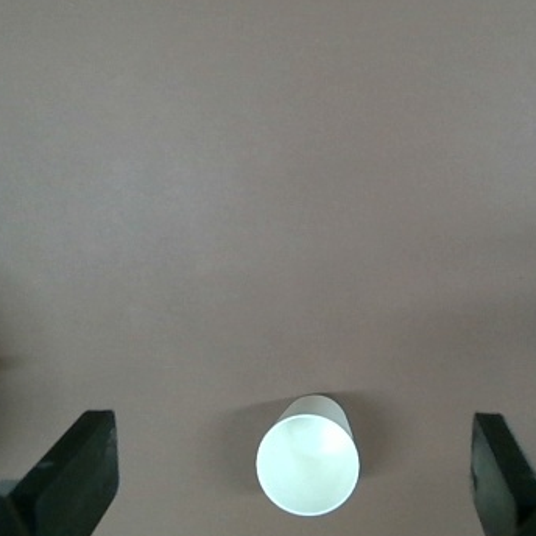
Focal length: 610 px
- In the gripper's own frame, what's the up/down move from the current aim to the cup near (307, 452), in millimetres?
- Down by 141 mm.
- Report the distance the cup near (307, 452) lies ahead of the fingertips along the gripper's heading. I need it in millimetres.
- About 279 mm.
